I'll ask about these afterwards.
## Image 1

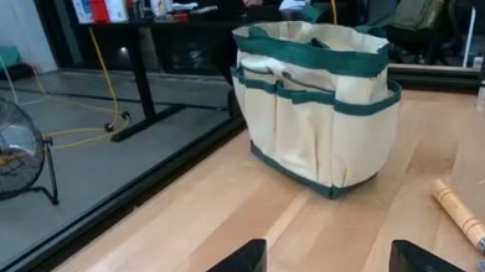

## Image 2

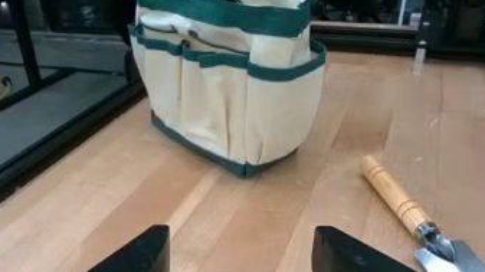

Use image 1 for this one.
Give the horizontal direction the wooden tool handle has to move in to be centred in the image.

Left.

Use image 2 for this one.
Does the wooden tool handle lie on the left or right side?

Right.

